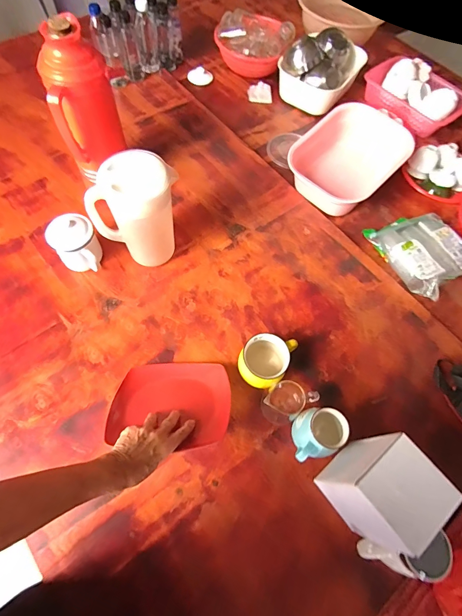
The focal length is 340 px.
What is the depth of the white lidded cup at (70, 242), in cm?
74.9
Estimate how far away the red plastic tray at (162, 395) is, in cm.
61.2
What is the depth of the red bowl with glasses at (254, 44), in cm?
112.6
